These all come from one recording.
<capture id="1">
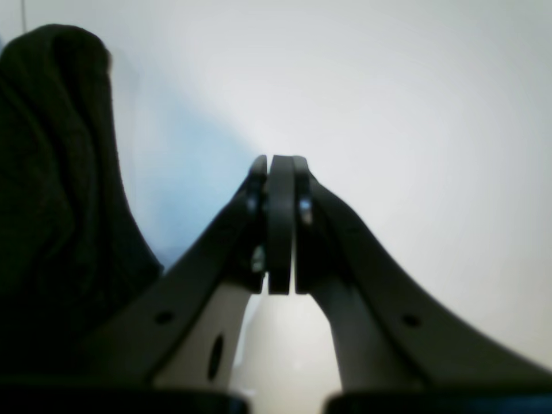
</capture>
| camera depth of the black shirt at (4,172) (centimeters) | 20 |
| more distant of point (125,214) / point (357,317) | point (125,214) |
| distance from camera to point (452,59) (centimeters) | 23 |
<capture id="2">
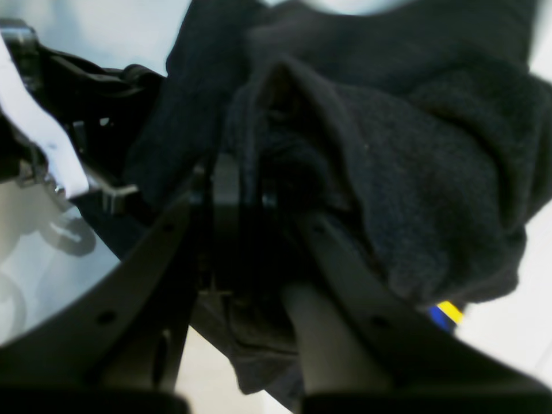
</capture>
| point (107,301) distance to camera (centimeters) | 6 |
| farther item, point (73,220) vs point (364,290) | point (73,220) |
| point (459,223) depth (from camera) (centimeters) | 13 |
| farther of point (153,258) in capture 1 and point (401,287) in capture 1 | point (153,258) in capture 1 |
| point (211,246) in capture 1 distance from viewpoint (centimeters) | 8 |
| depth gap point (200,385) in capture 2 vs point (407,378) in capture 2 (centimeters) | 17 |
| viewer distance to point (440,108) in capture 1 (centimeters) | 22 |
